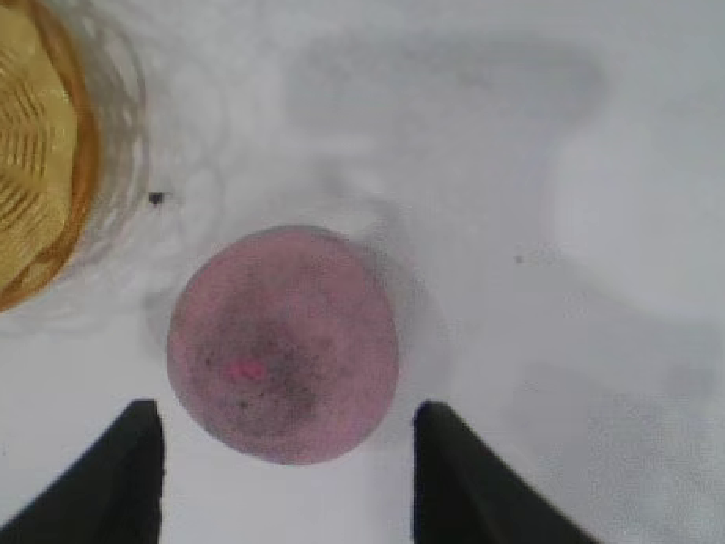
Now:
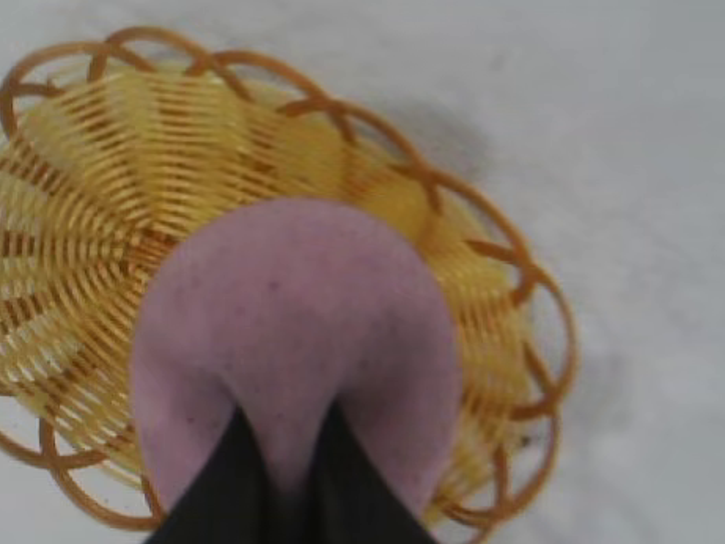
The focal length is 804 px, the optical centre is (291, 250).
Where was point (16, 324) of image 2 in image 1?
out of view
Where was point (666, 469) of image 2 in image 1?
[288, 203]
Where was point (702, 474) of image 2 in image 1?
[322, 201]
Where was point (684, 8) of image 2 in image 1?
out of view
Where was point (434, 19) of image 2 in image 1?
out of view
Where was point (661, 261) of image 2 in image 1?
[246, 1]
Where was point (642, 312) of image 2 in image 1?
[238, 54]
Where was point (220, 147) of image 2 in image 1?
out of view
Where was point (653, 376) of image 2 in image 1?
[259, 116]
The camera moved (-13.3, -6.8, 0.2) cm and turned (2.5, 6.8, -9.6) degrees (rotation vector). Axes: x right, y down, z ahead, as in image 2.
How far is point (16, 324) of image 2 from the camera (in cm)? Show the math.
Same point in image 1: out of view, so can't triangulate
Depth ≈ 21.7 cm
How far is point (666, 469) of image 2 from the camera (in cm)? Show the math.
Same point in image 1: (288, 203)
Lens distortion: small
With the camera's turn undone = (288, 203) rotated by (-2.5, -6.8, 9.6) degrees = (198, 230)
Parallax in x = 198 − 666 = -468 px
Pixels from centre = 198 − 291 = -93 px
Depth = (focal length × move right − pixels from centre × move ahead) / parallax = (804 × (-13.3) − (-93) × 0.2) / (-468) = (-10693.2 − (-18.6)) / (-468) = -10674.6 / (-468) = 22.8 cm
